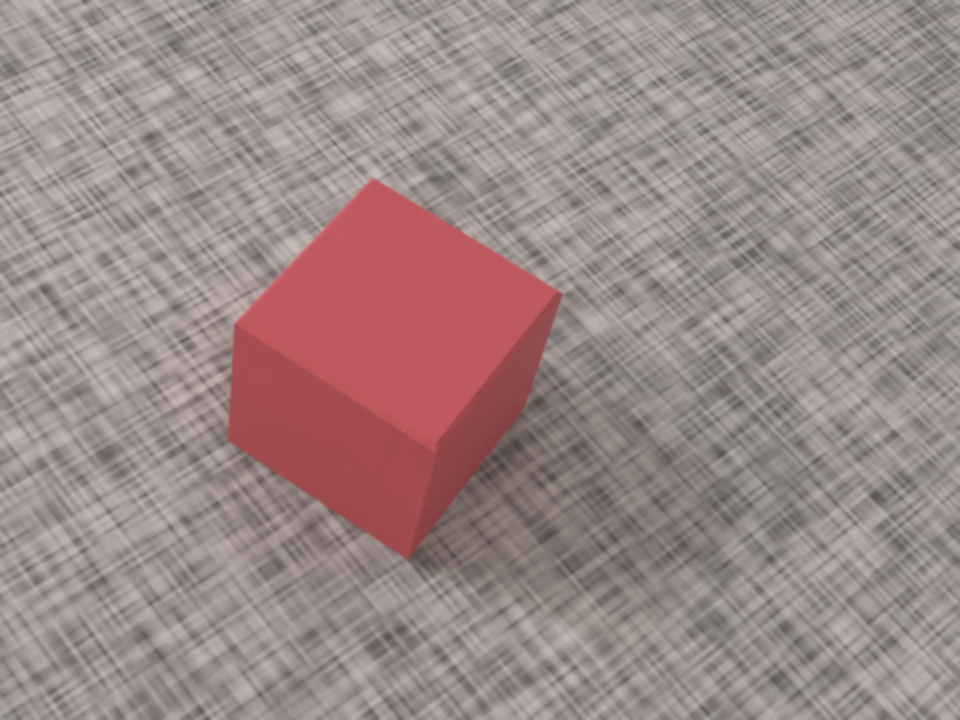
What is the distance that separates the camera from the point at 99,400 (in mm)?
442

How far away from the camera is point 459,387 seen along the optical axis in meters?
0.39

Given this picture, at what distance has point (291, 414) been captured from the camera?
1.343 feet

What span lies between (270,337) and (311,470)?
0.05 meters

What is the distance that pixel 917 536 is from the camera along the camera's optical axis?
0.46 metres

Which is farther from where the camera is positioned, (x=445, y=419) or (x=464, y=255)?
(x=464, y=255)

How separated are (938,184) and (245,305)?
229 mm

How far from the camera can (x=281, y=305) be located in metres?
0.40

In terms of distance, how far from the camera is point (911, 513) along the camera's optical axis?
0.46 metres

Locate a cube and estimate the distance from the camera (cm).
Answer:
[387, 364], 39.3 cm

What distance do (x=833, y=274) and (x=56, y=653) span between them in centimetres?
25.5

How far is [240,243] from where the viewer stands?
1.566ft

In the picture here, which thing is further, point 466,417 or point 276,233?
point 276,233

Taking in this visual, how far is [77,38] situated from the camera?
510mm

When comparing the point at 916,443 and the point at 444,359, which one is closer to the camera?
the point at 444,359

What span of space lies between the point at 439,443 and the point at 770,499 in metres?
0.12

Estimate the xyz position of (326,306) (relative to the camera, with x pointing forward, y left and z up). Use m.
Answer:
(0.399, 0.037, 0.013)

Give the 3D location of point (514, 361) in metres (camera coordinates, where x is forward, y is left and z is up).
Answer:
(0.406, -0.008, 0.000)
